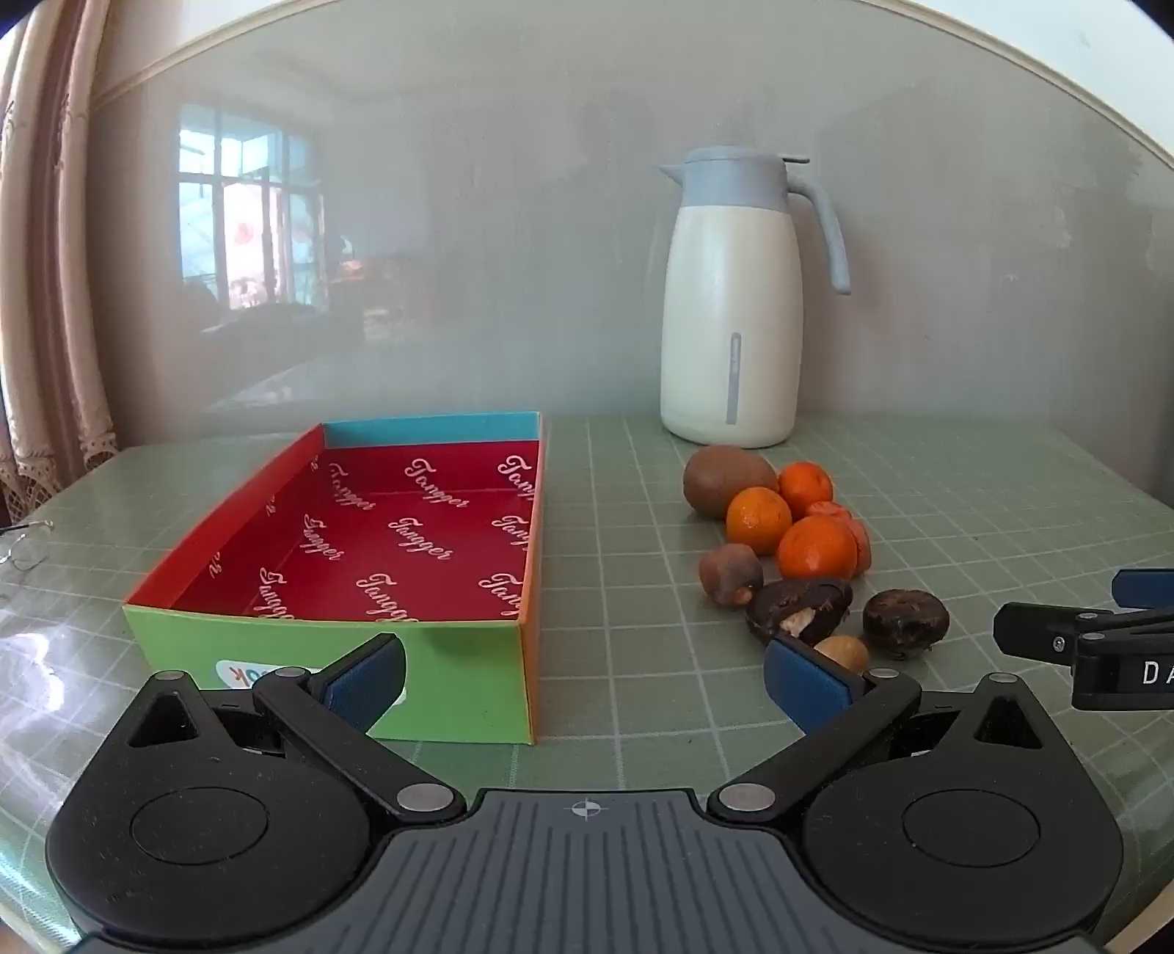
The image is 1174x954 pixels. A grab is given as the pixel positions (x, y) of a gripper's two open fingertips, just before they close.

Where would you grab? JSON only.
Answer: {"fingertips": [[839, 613], [960, 658]]}

